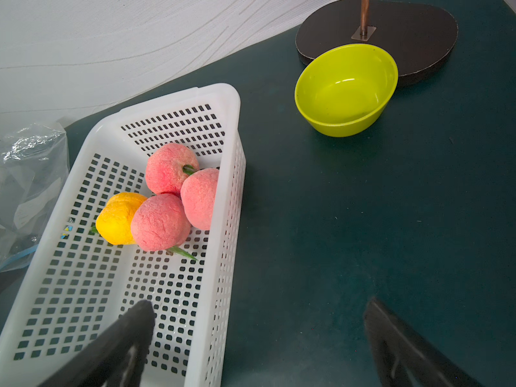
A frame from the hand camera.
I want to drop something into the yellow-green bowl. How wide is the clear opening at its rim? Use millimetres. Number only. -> 105
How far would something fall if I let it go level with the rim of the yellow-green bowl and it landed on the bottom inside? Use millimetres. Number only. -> 43
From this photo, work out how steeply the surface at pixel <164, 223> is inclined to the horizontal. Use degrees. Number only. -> 49
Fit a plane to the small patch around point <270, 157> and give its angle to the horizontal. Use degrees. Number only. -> 0
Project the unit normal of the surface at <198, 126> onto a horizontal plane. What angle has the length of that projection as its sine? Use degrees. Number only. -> 79
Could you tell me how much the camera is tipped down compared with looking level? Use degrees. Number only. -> 59
